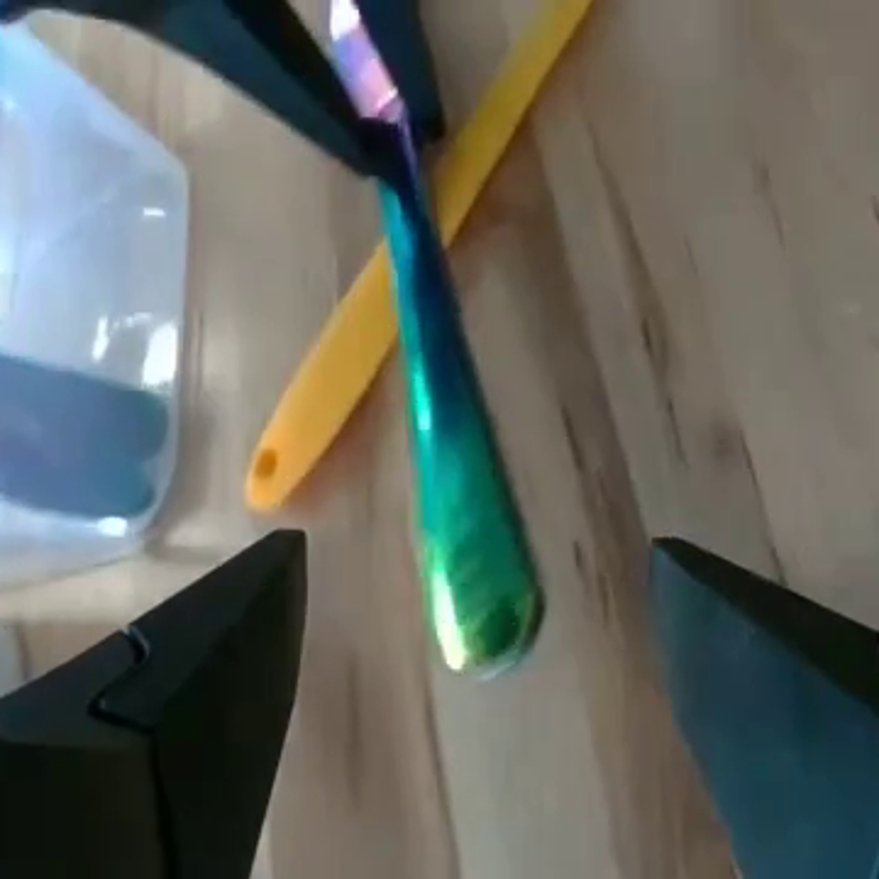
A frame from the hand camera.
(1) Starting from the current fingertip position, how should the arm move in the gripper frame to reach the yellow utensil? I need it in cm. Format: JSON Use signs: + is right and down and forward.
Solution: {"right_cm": -2.3, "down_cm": -1.7, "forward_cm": 5.6}
